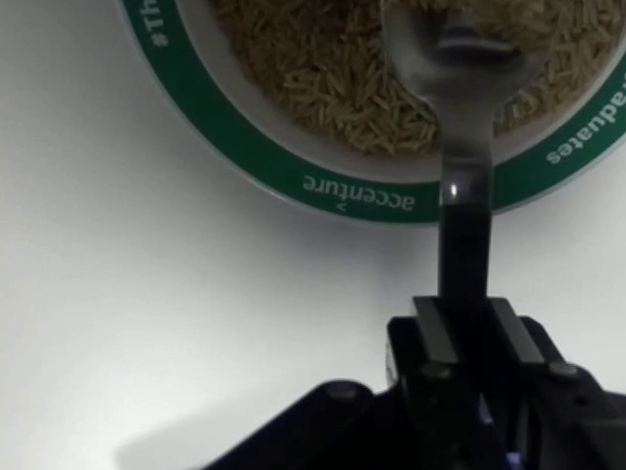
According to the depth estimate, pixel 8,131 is 11 in from the camera.
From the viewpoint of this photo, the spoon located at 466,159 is 6 in away.
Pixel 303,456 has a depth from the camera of 4 in.
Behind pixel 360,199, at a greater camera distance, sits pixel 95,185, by 3 in.
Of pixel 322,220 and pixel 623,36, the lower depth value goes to pixel 623,36.
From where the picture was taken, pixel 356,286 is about 12 in away.
